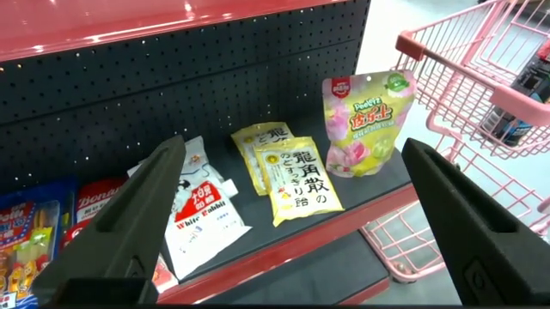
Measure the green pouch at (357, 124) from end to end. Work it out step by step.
True size ≈ 15.3 cm
Endpoints: (324, 126), (403, 122)
Size in the image = √((403 - 324)² + (126 - 122)²) = 79 px
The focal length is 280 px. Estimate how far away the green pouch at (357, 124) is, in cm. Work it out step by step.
Distance = focal length · true size / size in the image = 280 · 15.3 / 79 = 54.2 cm
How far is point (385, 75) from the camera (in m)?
0.492
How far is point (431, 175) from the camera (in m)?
0.106
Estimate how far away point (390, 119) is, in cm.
51.6
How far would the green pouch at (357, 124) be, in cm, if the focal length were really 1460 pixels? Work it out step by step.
Distance = focal length · true size / size in the image = 1460 · 15.3 / 79 = 282.8 cm
